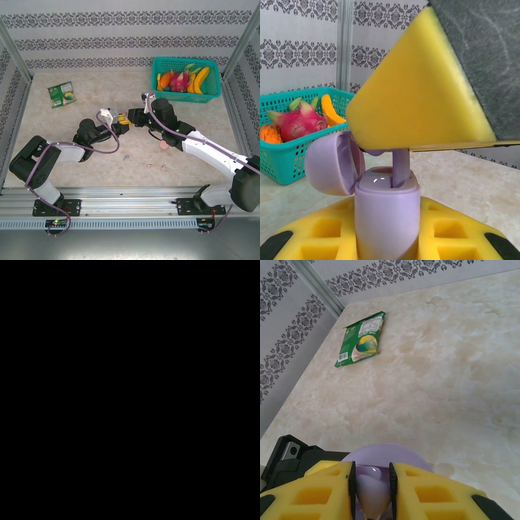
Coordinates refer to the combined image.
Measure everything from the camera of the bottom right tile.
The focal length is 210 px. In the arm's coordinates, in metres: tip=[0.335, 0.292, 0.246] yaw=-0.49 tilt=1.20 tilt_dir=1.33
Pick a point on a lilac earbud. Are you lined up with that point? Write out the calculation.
Lilac earbud: at (371, 490)
Where the gripper would land if lowered vertically: (374, 472)
Offset right in the picture ≈ -0.002 m
Offset up in the picture ≈ -0.008 m
Picture right, in the arm's axes = (cos(yaw), sin(yaw)) = (cos(-0.49), sin(-0.49)) = (0.882, -0.471)
Picture up, in the arm's axes = (-sin(yaw), cos(yaw)) = (0.471, 0.882)
Move = offset right * picture right + offset up * picture up = -0.002 * (0.882, -0.471) + (-0.008) * (0.471, 0.882) = (-0.006, -0.006) m
Goal = tip + move = (0.335, 0.292) + (-0.006, -0.006) = (0.329, 0.286) m
Distance to move = sqrt((-0.006)^2 + (-0.006)^2) = 0.008 m
Lined up (within 0.02 m)? 0.008 < 0.02, so yes
